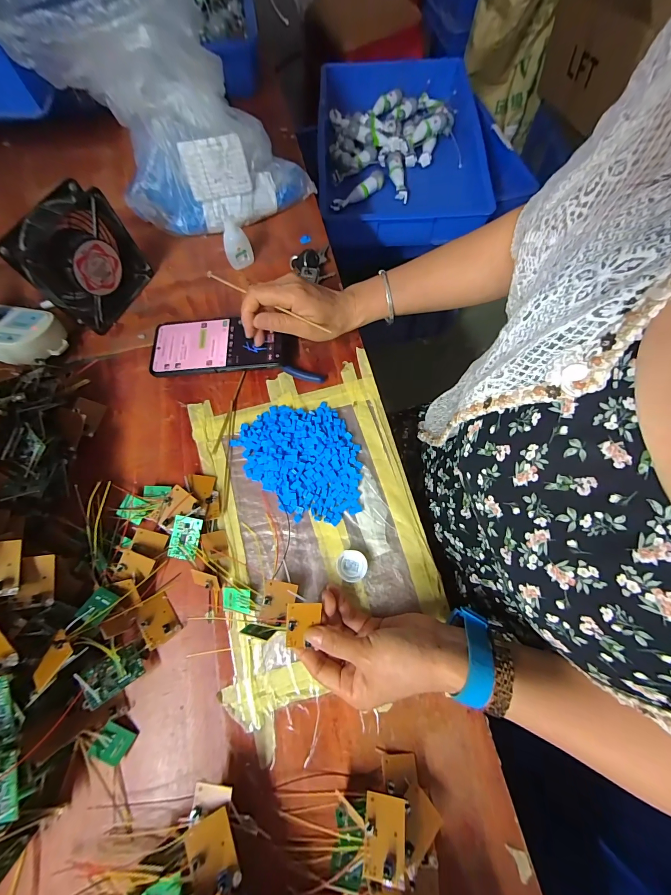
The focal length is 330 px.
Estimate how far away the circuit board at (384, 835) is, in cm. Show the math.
Edge pixels: (385, 793), (384, 886)
Actual size ≈ 7.1 cm
Apparent size = √((385 − 384)² + (886 − 793)²) = 93 px
Distance from the camera = focal length × actual size ÷ apparent size = 330 × 7.1 ÷ 93 = 25.2 cm
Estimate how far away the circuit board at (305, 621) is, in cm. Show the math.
Edge pixels: (303, 602), (303, 649)
Actual size ≈ 4.2 cm
Apparent size = 649 − 602 = 47 px
Distance from the camera = focal length × actual size ÷ apparent size = 330 × 4.2 ÷ 47 = 29.5 cm
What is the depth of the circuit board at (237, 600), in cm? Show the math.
Edge pixels: (222, 600), (252, 600)
Actual size ≈ 3.0 cm
Apparent size = 252 − 222 = 30 px
Distance from the camera = focal length × actual size ÷ apparent size = 330 × 3.0 ÷ 30 = 33.0 cm
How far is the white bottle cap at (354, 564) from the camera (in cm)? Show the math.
Edge pixels: (352, 549), (352, 584)
Actual size ≈ 3.6 cm
Apparent size = 584 − 549 = 35 px
Distance from the camera = focal length × actual size ÷ apparent size = 330 × 3.6 ÷ 35 = 33.9 cm
